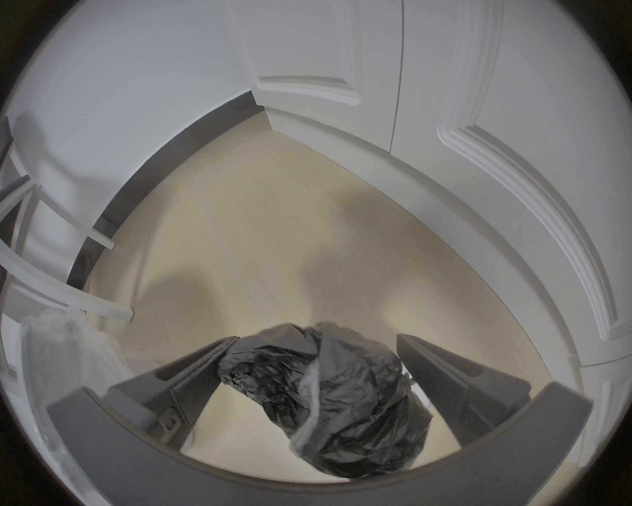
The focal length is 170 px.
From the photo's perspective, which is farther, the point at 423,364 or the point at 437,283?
the point at 437,283

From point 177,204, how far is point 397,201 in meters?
0.509

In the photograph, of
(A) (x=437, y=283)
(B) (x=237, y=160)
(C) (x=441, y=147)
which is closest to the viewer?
(C) (x=441, y=147)

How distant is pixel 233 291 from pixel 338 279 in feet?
0.505

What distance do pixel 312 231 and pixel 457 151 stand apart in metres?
0.205

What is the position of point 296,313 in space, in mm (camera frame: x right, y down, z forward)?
(-24, 75, 209)

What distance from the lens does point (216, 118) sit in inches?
17.48

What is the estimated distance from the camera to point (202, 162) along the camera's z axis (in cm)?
42.9

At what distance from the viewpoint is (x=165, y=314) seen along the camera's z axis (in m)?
0.237

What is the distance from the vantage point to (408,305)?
0.192m

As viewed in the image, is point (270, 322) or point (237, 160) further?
point (237, 160)

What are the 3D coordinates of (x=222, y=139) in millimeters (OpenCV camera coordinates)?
(-325, -396, 475)

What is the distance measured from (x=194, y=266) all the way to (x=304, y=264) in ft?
0.680

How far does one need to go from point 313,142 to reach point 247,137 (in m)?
0.271

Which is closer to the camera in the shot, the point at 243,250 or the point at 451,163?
the point at 451,163

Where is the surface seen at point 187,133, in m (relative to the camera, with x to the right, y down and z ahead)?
(-0.439, -0.410, 0.414)

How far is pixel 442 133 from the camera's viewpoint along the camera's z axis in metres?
0.112

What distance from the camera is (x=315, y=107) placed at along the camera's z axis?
0.711 ft

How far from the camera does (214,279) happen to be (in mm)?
249

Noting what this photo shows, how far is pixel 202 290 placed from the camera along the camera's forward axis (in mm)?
244

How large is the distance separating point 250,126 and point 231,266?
51.1cm

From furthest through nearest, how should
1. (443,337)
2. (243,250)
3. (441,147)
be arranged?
(243,250), (443,337), (441,147)

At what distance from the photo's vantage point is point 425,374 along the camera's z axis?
61 mm
